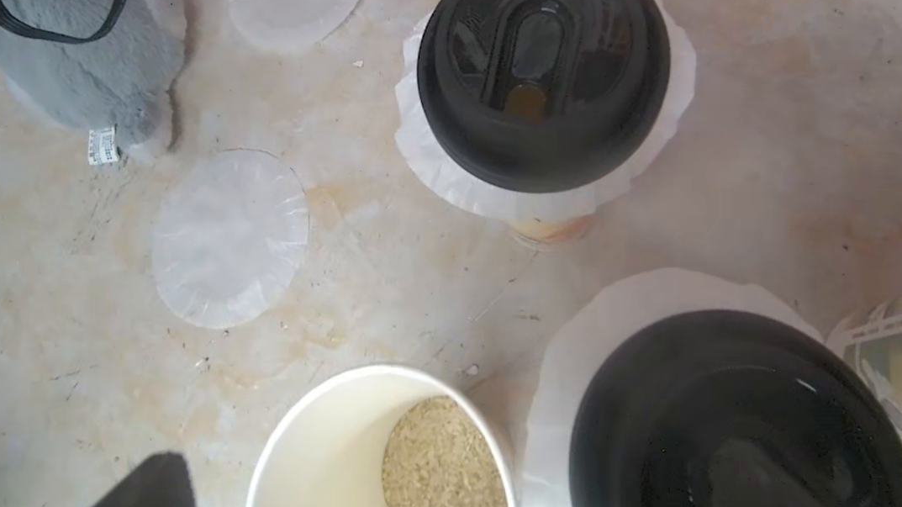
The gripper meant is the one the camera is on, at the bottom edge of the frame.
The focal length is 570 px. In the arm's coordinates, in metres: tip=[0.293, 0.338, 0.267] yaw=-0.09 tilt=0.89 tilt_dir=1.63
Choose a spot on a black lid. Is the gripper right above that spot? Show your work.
Black lid: pixel (541, 67)
Going straight down, the gripper lands at: (495, 474)
Error right in the image: about 0.022 m
Error up in the image: about 0.117 m
Image right, in the arm's axes = (cos(yaw), sin(yaw)) = (cos(-0.09), sin(-0.09)) = (0.996, -0.090)
Image up, in the arm's axes = (-sin(yaw), cos(yaw)) = (0.090, 0.996)
Move = error right * image right + error up * image up = 0.022 * (0.996, -0.090) + 0.117 * (0.090, 0.996) = (0.032, 0.115) m
New position = tip + move = (0.293, 0.338) + (0.032, 0.115) = (0.325, 0.453) m
Length of the move = sqrt(0.032^2 + 0.115^2) = 0.119 m
Lined up (within 0.02 m)? 0.119 >= 0.02, so no
